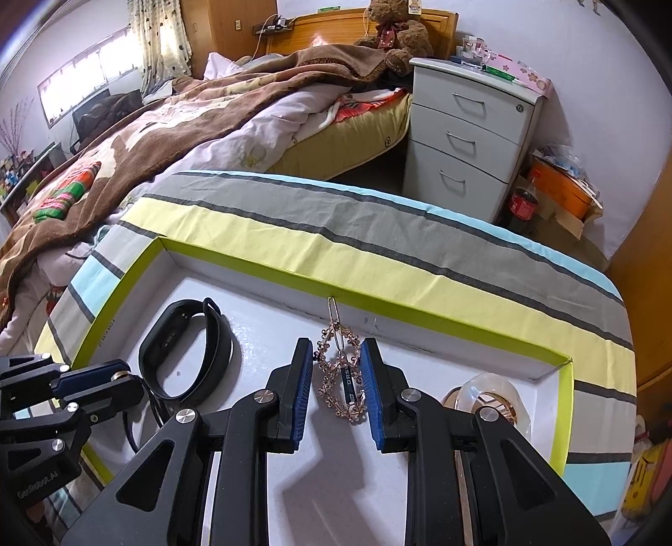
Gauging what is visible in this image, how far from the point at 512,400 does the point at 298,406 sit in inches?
3.53

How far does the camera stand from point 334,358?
0.131 m

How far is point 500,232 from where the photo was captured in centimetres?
18.6

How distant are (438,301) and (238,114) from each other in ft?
2.317

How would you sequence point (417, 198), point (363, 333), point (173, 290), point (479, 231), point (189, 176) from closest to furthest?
point (363, 333)
point (173, 290)
point (479, 231)
point (189, 176)
point (417, 198)

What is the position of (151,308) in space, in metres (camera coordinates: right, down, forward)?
(-0.135, 0.019, 0.155)

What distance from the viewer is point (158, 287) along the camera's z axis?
0.164 m

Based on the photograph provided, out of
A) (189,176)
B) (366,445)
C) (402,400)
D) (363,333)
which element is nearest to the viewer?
(402,400)

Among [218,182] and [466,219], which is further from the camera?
[218,182]

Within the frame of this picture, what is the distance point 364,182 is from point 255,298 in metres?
0.878

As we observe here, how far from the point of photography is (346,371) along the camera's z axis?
0.124 meters

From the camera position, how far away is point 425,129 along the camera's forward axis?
2.336 feet

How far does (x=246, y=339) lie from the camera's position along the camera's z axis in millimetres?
141

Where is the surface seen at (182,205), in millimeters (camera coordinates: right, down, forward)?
(-161, -81, 232)

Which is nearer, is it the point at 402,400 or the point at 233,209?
the point at 402,400

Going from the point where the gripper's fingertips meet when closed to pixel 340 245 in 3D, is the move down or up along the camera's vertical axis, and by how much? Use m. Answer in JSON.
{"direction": "up", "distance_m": 0.063}

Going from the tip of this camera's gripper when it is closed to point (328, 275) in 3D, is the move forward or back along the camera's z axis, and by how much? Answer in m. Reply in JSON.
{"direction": "forward", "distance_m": 0.040}

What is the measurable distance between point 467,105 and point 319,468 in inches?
33.50

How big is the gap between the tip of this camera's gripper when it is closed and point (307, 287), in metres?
0.037

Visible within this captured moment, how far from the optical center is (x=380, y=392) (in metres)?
0.080

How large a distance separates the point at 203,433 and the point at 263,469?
22 mm

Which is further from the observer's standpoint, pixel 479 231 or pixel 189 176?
pixel 189 176

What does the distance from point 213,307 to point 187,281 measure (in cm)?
4.7

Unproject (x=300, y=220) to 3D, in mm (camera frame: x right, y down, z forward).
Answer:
(-27, -48, 200)

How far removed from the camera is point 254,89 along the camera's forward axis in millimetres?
747

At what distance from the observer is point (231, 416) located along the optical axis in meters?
0.066

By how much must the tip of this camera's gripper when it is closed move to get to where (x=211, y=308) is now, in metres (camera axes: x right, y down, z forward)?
(-0.070, -0.021, 0.004)
